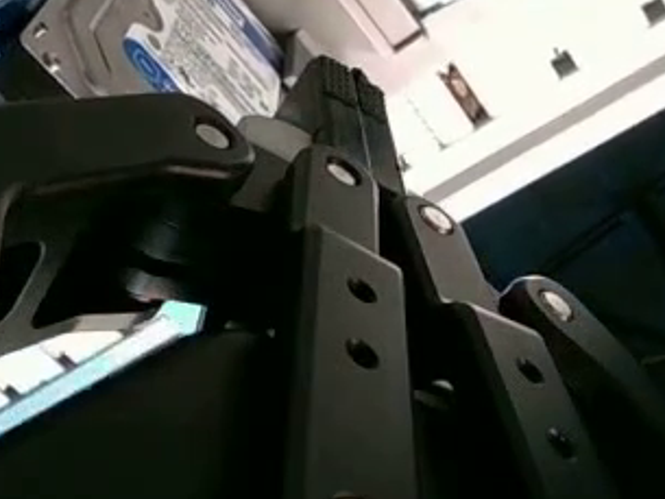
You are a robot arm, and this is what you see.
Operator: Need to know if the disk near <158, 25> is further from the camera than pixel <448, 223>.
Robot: Yes
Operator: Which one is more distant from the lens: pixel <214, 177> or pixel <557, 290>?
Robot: Pixel <557, 290>
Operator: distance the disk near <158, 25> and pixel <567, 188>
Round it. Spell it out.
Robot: One hundred sixteen centimetres
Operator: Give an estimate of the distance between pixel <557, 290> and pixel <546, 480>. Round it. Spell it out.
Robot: Five centimetres
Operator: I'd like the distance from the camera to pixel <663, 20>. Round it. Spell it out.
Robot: Thirty-four centimetres
